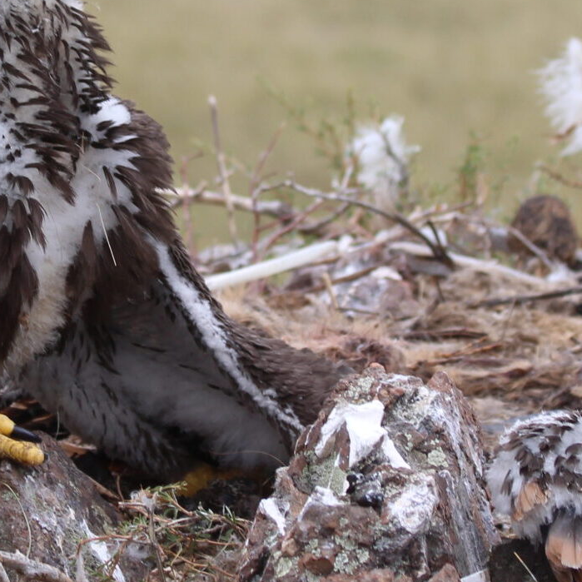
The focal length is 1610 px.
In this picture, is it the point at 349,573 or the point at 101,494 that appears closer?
the point at 349,573

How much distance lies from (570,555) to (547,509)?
87 mm

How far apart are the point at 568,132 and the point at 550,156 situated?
3.13 meters

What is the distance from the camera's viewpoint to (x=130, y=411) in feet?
11.1

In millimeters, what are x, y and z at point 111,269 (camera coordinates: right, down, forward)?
(-350, -42, 3152)

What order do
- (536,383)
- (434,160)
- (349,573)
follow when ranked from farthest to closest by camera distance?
(434,160)
(536,383)
(349,573)

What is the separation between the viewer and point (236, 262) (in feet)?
14.9

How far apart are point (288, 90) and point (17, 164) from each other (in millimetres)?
9350

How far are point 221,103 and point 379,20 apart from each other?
9.69ft

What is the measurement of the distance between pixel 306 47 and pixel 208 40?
83 cm

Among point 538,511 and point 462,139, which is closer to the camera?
point 538,511

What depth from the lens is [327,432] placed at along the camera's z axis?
272cm

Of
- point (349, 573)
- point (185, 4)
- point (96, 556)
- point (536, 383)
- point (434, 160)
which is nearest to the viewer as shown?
point (349, 573)

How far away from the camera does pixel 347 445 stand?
2.68 meters

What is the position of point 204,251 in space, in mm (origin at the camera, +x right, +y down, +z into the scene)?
(-259, -117, 4830)

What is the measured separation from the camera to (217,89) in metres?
12.5

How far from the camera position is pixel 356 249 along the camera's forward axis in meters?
4.25

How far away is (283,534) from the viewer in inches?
100

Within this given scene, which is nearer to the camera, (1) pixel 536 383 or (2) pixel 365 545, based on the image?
(2) pixel 365 545

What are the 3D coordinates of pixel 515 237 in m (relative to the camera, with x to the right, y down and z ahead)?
(0.63, -0.15, 4.57)

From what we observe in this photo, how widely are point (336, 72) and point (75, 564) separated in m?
10.3

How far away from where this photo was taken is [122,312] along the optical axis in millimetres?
3278

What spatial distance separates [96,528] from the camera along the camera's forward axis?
3.07m
